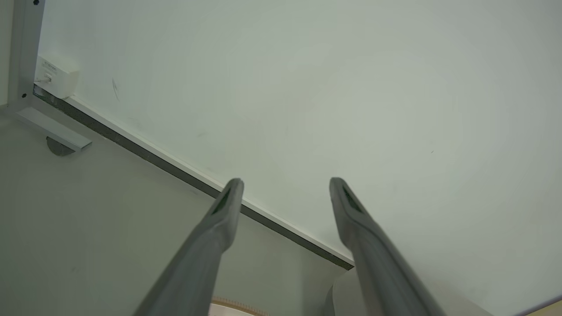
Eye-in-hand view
1. How much farther away does the point at (507, 298) sit than the point at (497, 236)? Use m. Roughly is fine.
About 0.26 m
2. Could you estimate how far the point at (291, 117) is from the camera? Use m. Roughly is fine.
About 0.58 m
3. What depth would a depth sensor at the camera report for the point at (128, 55)? Use m. Roughly is fine.
About 0.51 m
4. What's the camera depth reading for the point at (356, 99)? Use m. Roughly is fine.
About 0.56 m
